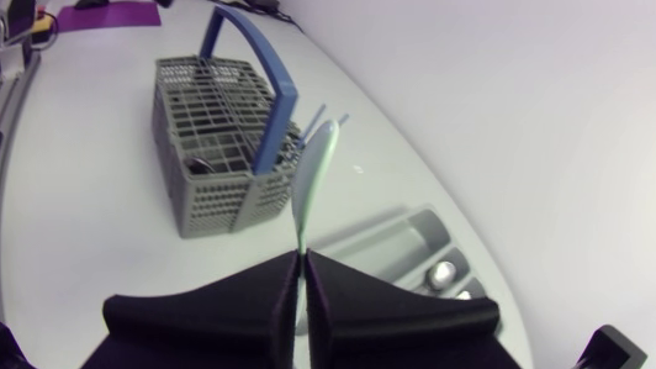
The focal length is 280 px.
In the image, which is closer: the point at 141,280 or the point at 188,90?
the point at 141,280

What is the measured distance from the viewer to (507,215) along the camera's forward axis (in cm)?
58.3

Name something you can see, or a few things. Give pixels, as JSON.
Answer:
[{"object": "pale green spoon", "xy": [316, 178]}]

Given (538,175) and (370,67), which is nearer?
(538,175)

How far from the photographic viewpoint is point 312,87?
70.2 centimetres

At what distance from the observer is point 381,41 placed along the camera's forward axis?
75.8 centimetres

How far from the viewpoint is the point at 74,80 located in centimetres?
33.7

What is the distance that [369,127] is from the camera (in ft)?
2.280

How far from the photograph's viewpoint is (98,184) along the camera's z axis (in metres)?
0.274

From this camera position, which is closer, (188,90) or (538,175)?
(188,90)

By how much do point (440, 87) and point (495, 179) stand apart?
271 millimetres

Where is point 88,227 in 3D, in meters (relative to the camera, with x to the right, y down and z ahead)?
(-0.279, 0.052, 0.237)

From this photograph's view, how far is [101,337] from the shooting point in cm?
17.9

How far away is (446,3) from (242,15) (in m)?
0.592

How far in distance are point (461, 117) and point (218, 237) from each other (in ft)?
2.001

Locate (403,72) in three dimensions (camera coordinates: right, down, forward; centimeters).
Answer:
(21.8, -31.5, 72.8)

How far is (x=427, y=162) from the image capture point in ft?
2.398

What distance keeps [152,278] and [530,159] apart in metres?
0.731
